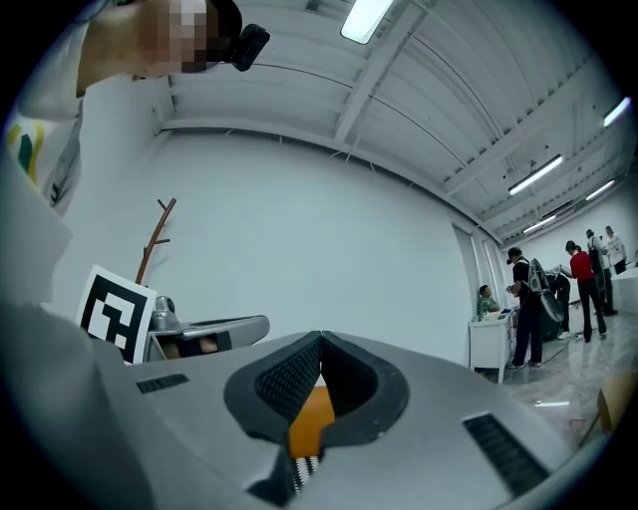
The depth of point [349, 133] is 1.37 metres.
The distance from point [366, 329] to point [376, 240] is 0.74 metres.
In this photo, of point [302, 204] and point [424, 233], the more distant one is point [424, 233].
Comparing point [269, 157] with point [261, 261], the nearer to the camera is point [261, 261].
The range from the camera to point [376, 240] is 1.27 metres.
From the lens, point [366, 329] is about 0.97 metres away.
